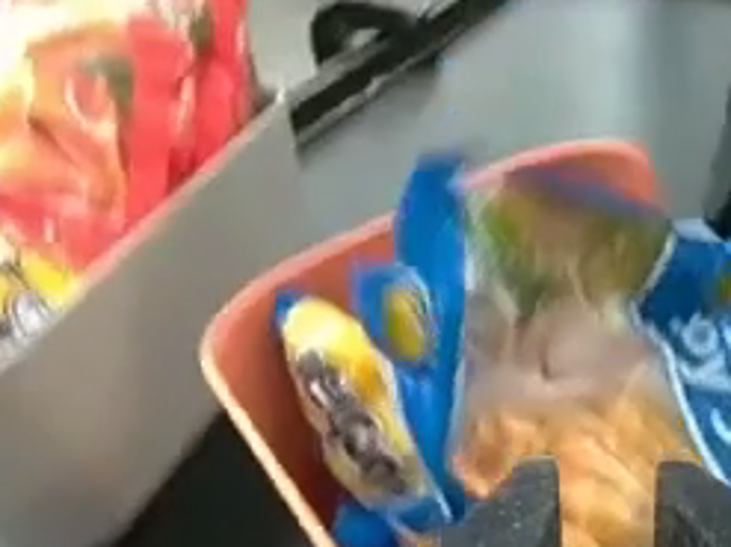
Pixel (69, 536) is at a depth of 0.316 m.
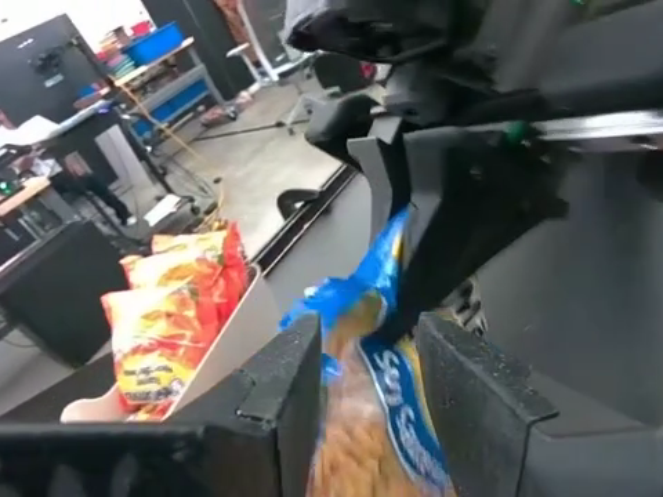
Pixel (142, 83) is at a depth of 4.704 m.
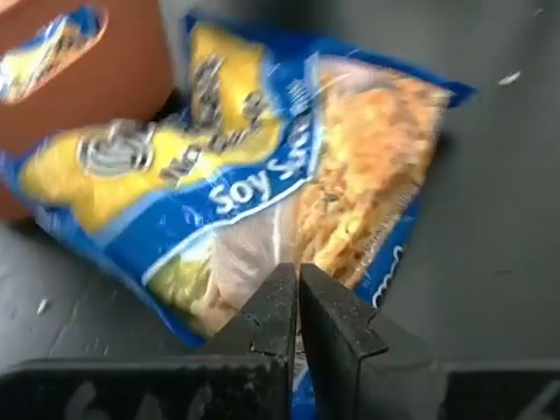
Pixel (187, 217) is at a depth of 0.111 m.
